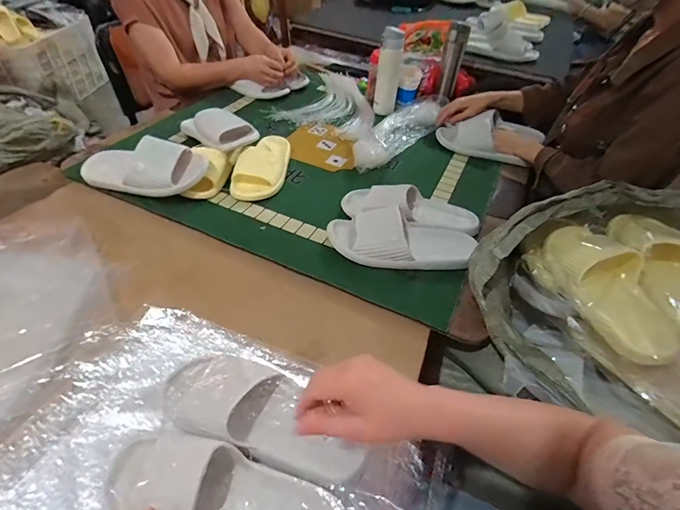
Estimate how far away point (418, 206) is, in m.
0.729
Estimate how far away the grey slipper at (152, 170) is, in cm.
76.7
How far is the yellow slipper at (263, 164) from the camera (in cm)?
85.7
